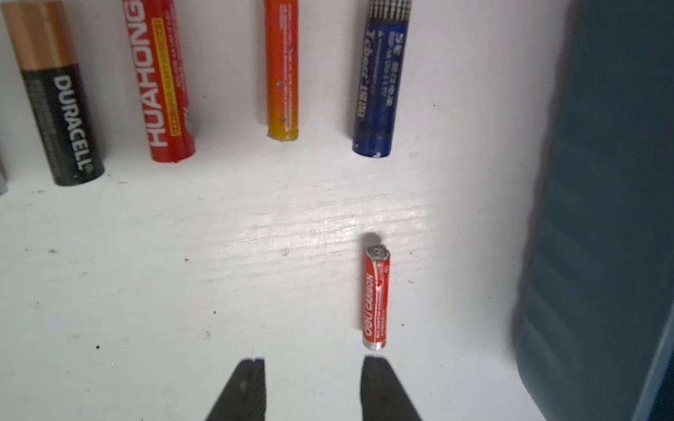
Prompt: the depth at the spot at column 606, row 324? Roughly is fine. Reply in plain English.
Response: From the lens, the spot at column 606, row 324 is about 13cm away.

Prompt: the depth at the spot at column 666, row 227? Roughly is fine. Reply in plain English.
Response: From the lens, the spot at column 666, row 227 is about 11cm away.

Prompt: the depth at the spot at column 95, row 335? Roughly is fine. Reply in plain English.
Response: From the lens, the spot at column 95, row 335 is about 15cm away.

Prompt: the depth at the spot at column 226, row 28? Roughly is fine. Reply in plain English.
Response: From the lens, the spot at column 226, row 28 is about 11cm away.

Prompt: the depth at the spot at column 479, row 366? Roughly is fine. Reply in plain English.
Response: From the lens, the spot at column 479, row 366 is about 21cm away.

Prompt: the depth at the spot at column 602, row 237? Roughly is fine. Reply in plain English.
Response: From the lens, the spot at column 602, row 237 is about 13cm away.

